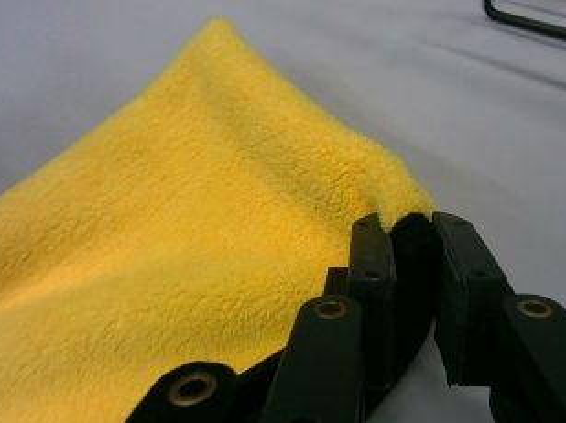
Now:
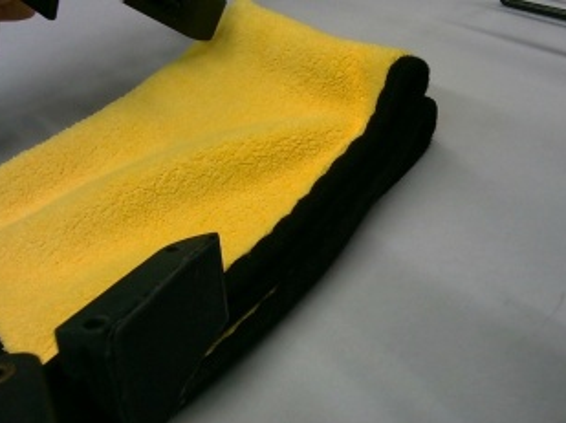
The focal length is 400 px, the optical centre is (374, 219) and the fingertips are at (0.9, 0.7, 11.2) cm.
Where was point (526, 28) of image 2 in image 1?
[518, 51]
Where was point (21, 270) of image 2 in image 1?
out of view
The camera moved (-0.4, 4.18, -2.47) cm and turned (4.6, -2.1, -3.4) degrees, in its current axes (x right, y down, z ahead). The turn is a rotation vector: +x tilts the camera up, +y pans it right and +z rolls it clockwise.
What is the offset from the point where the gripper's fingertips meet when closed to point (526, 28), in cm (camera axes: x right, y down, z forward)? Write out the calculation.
Same point in image 1: (518, 51)
Lens distortion: small
Without the rotation = (518, 51) rotated by (-4.6, 2.1, 3.4) degrees = (539, 95)
Parallax in y = 95 - 28 = 67 px
Pixels from centre = 95 - 219 = -124 px
Depth = (focal length * move down - pixels from centre * move ahead) / parallax = (400 * 4.18 - (-124) * (-2.47)) / 67 = (1672 - 306.28) / 67 = 1365.72 / 67 = 20.4 cm
Right of the camera = (x - centre x) * depth / focal length = (526 - 374) * 20.4 / 400 = 7.8 cm
Down from the camera = (y - centre y) * depth / focal length = (28 - 219) * 20.4 / 400 = -9.7 cm
From the fingertips = (right, down, depth) - fingertips = (7.8, -9.7, 20.4) - (0.9, 0.7, 11.2) = (6.9, -10.4, 9.2) cm
Between the fingers? no
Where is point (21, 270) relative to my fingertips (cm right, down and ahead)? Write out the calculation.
Same point in image 1: out of view, so can't triangulate
Depth: about 15.3 cm
Right of the camera: about -13.7 cm
Down from the camera: about 2.0 cm
From the fingertips = (right, down, depth) - fingertips = (-13.7, 2.0, 15.3) - (0.9, 0.7, 11.2) = (-14.6, 1.3, 4.1) cm
Between the fingers? no
